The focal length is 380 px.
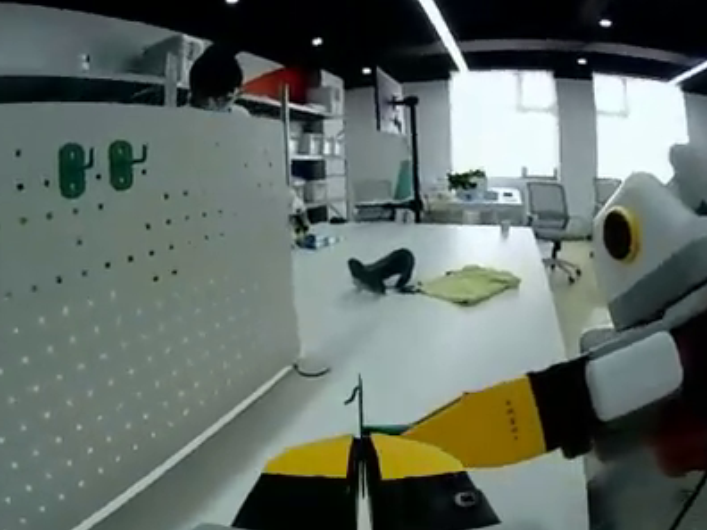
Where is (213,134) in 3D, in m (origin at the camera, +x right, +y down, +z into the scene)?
(-0.159, -0.147, 0.388)

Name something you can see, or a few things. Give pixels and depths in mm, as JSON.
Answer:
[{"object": "office chair", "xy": [552, 206], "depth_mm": 3568}, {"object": "yellow-green cloth", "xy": [472, 286], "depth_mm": 893}]

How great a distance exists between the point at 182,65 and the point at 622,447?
3.137 metres

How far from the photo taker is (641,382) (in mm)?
85

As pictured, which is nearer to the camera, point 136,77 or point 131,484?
point 131,484

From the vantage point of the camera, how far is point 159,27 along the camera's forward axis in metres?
2.689

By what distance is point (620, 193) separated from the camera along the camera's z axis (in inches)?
5.63

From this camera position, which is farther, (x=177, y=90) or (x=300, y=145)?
(x=300, y=145)

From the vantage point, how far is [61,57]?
72.71 inches

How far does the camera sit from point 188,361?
1.239 feet

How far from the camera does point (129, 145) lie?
290 millimetres

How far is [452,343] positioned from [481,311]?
171mm

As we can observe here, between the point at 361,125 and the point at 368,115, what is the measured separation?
20.8cm

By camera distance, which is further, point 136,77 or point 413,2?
point 413,2

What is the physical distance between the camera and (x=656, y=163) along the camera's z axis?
4.221m

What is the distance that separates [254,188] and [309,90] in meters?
4.846

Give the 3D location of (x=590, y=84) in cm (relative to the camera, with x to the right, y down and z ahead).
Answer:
(373.5, -282.6, 459.9)

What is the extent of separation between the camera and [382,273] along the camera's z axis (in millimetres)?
946
